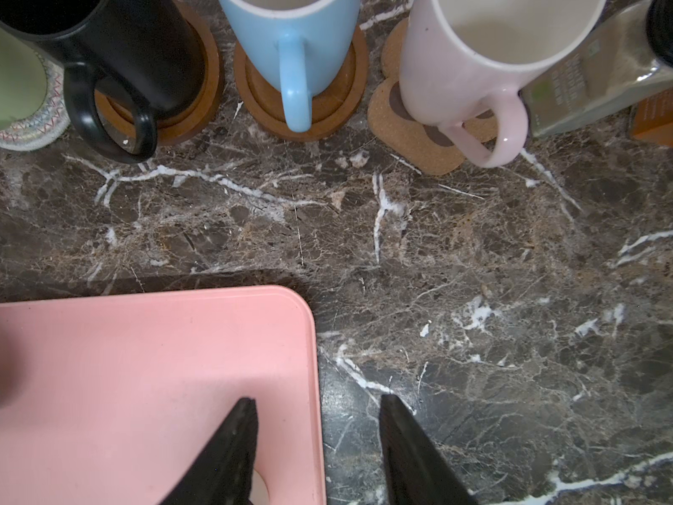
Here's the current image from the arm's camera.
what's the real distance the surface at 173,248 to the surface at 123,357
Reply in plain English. The actual distance between the surface at 173,248 and the surface at 123,357 is close to 0.098 meters.
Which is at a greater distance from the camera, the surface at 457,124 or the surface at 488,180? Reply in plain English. Between the surface at 488,180 and the surface at 457,124, the one that lies farther from the camera is the surface at 488,180.
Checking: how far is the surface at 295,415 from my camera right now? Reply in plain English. In camera coordinates, the surface at 295,415 has a depth of 0.243 meters.
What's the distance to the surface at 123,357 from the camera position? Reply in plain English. From the viewpoint of this photo, the surface at 123,357 is 0.235 meters away.
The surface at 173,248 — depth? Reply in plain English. The depth of the surface at 173,248 is 0.236 meters.
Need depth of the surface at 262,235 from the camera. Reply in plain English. The distance from the camera to the surface at 262,235 is 0.239 meters.
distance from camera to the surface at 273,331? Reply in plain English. Seen from the camera, the surface at 273,331 lies at a depth of 0.239 meters.
